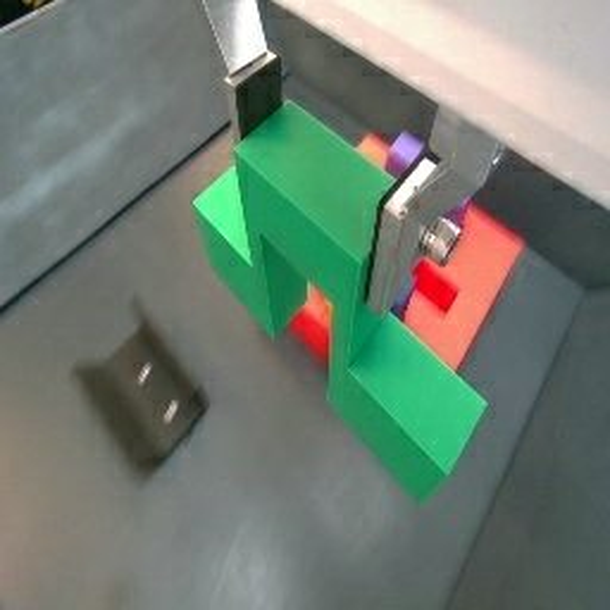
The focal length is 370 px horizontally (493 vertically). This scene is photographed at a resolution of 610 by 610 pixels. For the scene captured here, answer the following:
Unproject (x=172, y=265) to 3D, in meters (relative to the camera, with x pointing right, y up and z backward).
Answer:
(-0.168, 0.039, -0.497)

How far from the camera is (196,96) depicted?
0.58 meters

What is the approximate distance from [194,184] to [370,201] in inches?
18.92

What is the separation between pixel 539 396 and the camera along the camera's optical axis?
0.42 m

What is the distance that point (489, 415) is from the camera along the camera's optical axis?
414mm

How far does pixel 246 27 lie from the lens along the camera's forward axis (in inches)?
5.22

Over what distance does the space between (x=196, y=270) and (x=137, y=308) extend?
0.10 meters

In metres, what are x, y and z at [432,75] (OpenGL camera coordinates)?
(0.025, 0.032, -0.069)

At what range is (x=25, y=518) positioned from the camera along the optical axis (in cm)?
36.8

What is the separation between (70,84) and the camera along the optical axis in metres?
0.49

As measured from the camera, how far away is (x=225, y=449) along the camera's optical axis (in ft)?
1.30

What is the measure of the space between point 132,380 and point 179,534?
0.462 feet

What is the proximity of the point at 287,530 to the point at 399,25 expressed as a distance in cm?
36.2

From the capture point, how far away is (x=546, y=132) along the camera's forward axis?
6.0 cm

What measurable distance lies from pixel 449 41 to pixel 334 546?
362mm

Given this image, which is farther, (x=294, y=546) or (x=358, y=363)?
(x=294, y=546)

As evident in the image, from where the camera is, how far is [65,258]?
0.50m

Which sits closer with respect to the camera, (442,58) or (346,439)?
(442,58)

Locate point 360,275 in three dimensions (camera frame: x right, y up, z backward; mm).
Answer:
(20, 7, -121)

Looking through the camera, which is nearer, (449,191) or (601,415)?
(449,191)

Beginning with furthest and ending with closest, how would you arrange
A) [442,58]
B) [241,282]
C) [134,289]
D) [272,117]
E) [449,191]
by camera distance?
1. [134,289]
2. [241,282]
3. [272,117]
4. [449,191]
5. [442,58]

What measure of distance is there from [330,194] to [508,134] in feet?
0.23

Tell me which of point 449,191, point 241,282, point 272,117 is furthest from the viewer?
point 241,282
